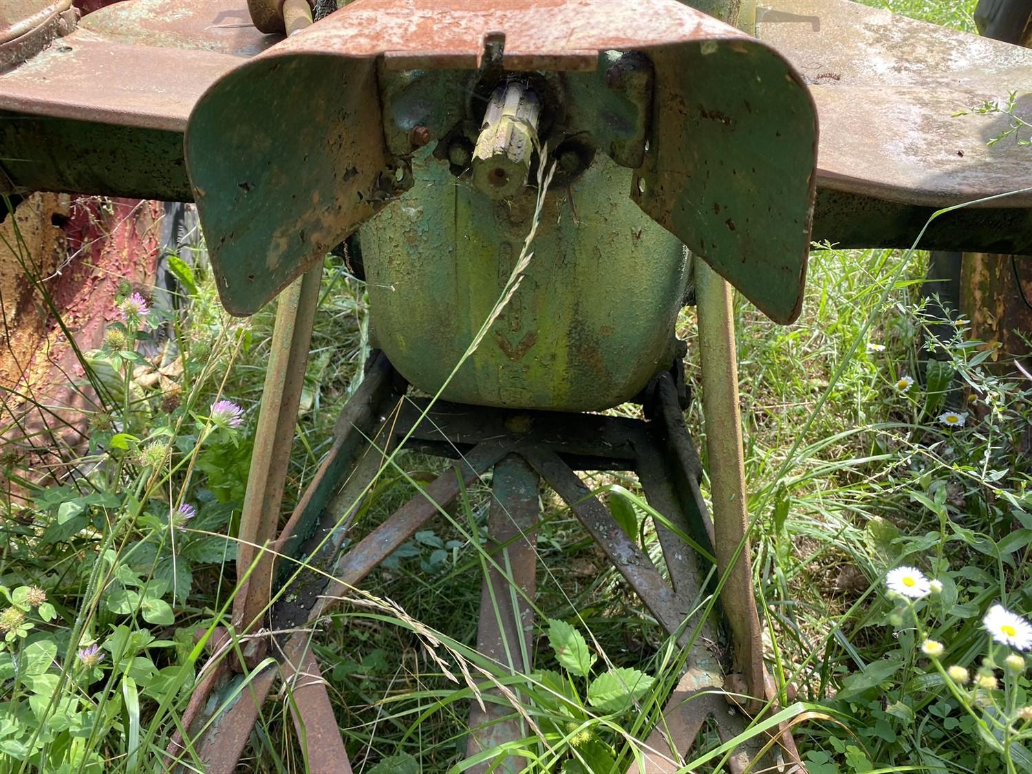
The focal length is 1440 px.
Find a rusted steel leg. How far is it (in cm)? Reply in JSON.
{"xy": [728, 472], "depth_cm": 102.6}
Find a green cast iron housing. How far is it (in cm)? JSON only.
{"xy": [555, 303], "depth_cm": 99.9}
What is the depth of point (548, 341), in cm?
101.9
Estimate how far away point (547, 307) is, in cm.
100.1
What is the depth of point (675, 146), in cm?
84.8
